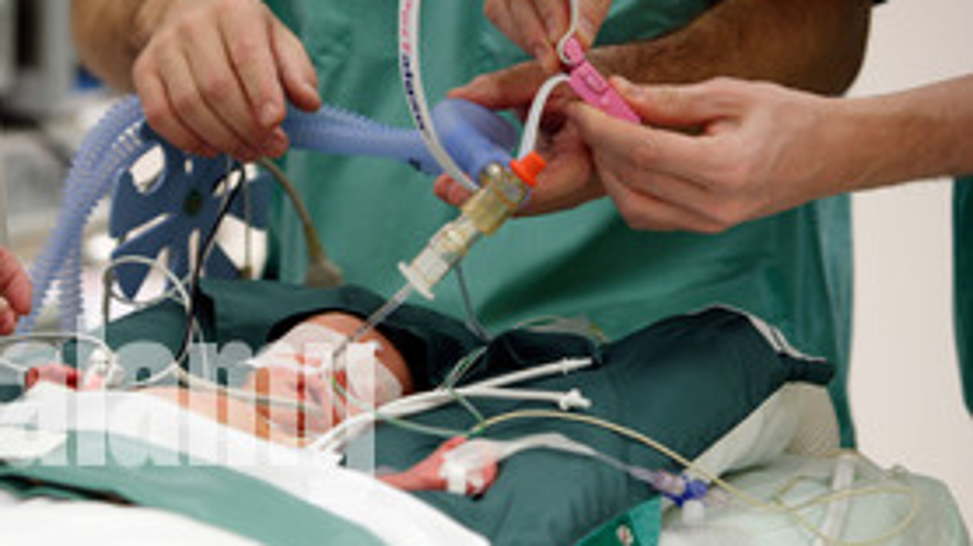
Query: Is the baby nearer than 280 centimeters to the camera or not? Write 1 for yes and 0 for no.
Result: 1
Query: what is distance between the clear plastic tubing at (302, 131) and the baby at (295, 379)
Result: The estimated distance from the baby at (295, 379) to the clear plastic tubing at (302, 131) is 15 centimeters.
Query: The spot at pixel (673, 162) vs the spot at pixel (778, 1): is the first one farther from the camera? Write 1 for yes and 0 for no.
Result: 0
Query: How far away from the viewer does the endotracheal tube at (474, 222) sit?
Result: In this image, the depth of the endotracheal tube at (474, 222) is roughly 155 centimeters.
